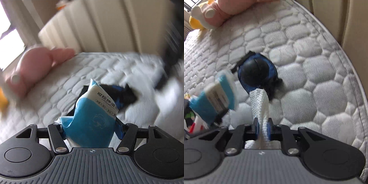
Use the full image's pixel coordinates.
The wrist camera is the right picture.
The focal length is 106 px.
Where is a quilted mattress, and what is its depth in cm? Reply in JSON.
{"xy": [311, 79], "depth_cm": 20.5}
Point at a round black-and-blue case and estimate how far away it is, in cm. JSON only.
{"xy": [257, 75], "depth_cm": 24.0}
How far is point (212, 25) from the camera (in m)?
0.47
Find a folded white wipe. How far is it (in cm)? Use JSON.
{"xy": [260, 107], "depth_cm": 13.3}
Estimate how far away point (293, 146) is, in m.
0.06
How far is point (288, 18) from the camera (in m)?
0.29
